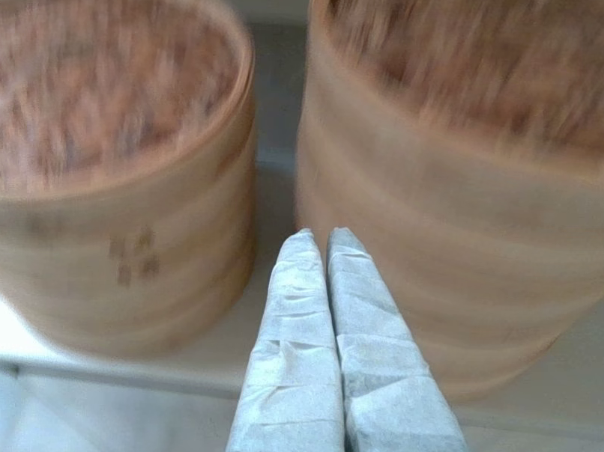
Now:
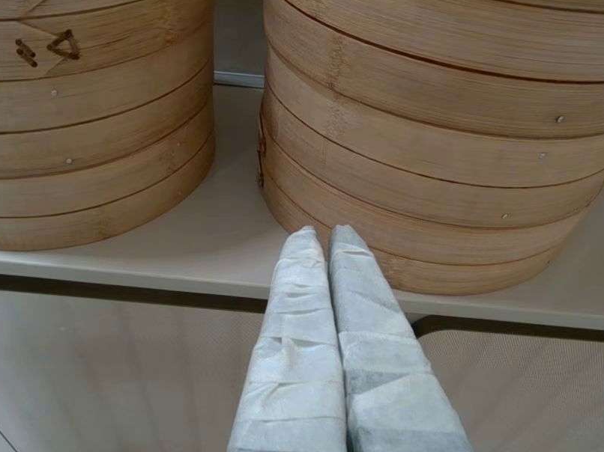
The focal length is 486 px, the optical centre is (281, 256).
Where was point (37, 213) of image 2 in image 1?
[127, 343]
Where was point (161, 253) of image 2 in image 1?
[218, 363]
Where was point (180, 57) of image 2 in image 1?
[230, 236]
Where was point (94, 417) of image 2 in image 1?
[164, 441]
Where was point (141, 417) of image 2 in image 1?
[200, 444]
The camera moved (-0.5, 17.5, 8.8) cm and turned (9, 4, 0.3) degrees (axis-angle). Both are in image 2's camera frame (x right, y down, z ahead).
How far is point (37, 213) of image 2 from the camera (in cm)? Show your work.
In image 1: (127, 343)
Lens distortion: small
With the camera's turn undone = (127, 343) rotated by (-9, -4, -0.3) degrees = (82, 429)
Disparity in y = 429 − 213 = 216 px
Pixels from centre = 429 − 256 = 173 px
Depth = (focal length × move down − pixels from centre × move ahead) ÷ disparity = (486 × 17.5 − 173 × 8.8) ÷ 216 = (8505 − 1522.4) ÷ 216 = 6982.6 ÷ 216 = 32.3 cm
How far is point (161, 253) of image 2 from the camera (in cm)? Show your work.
In image 1: (218, 363)
Lens distortion: small
With the camera's turn undone = (218, 363) rotated by (-9, -4, -0.3) degrees = (180, 449)
Disparity in y = 449 − 253 = 196 px
Pixels from centre = 449 − 256 = 193 px
Depth = (focal length × move down − pixels from centre × move ahead) ÷ disparity = (486 × 17.5 − 193 × 8.8) ÷ 196 = (8505 − 1698.4) ÷ 196 = 6806.6 ÷ 196 = 34.7 cm
